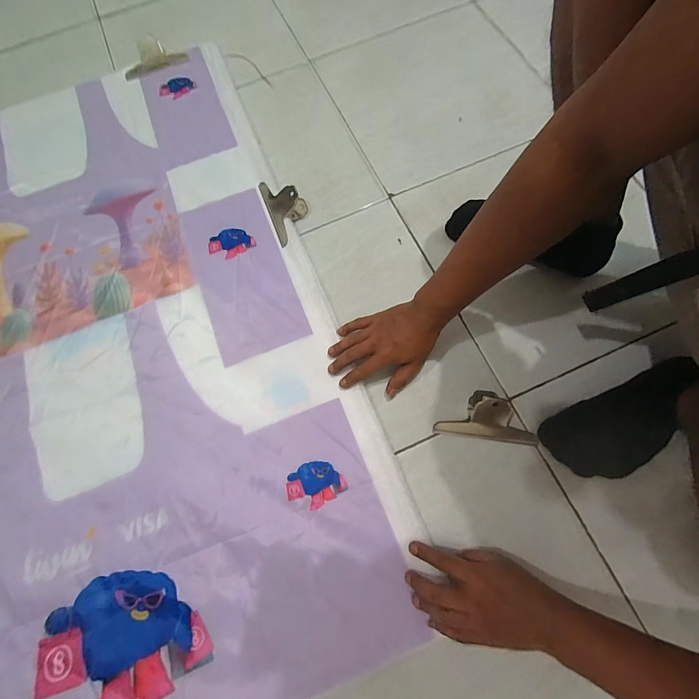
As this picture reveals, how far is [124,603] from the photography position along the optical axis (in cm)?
39.8

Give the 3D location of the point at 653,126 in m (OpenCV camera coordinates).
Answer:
(0.201, -0.147, 0.209)

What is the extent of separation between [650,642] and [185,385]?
1.944 feet

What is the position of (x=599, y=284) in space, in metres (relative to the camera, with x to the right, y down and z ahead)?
(0.385, -0.101, 0.488)

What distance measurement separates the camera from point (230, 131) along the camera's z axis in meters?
0.609

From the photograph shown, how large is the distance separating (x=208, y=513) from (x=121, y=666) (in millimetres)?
187

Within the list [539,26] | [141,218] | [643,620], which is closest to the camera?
[643,620]

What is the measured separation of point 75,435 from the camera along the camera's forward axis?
0.457m

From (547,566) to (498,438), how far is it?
0.532 ft

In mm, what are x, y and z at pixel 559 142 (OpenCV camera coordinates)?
(161, -158, 242)

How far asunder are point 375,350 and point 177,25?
90.5cm

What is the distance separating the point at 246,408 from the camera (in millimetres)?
468

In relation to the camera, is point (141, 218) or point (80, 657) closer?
point (80, 657)

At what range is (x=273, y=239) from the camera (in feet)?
1.796

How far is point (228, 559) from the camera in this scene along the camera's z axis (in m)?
0.411

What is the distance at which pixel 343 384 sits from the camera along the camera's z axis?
0.463 metres

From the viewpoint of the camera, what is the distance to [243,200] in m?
0.567

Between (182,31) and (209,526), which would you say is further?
(182,31)

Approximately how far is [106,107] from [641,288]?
93.6cm

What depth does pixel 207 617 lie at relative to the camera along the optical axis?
1.300 ft

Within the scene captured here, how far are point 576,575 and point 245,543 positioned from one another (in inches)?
16.62

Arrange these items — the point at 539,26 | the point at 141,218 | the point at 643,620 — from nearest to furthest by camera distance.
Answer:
the point at 643,620 → the point at 141,218 → the point at 539,26

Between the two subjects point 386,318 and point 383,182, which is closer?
point 386,318
